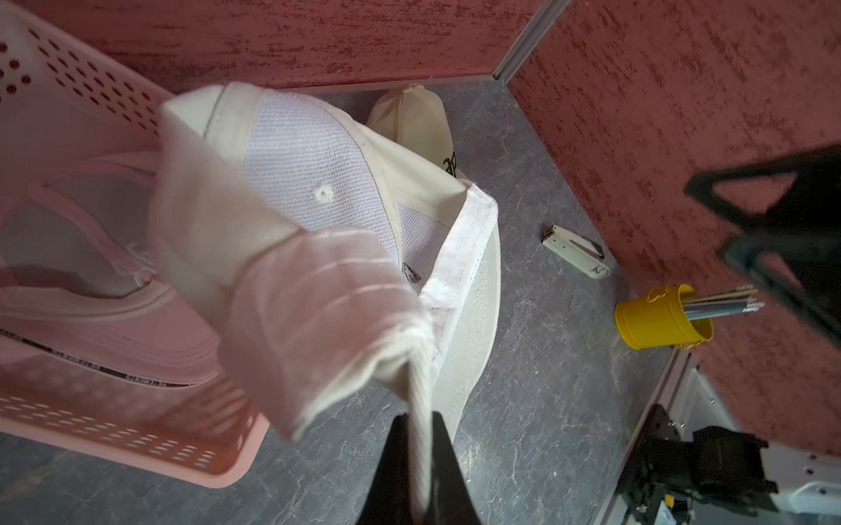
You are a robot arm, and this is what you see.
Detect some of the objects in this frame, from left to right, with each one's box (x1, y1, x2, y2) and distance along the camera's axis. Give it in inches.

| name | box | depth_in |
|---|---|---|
| beige cap | [367, 84, 456, 177] | 15.2 |
| white stapler | [542, 225, 610, 279] | 23.1 |
| yellow bucket | [615, 284, 713, 350] | 21.0 |

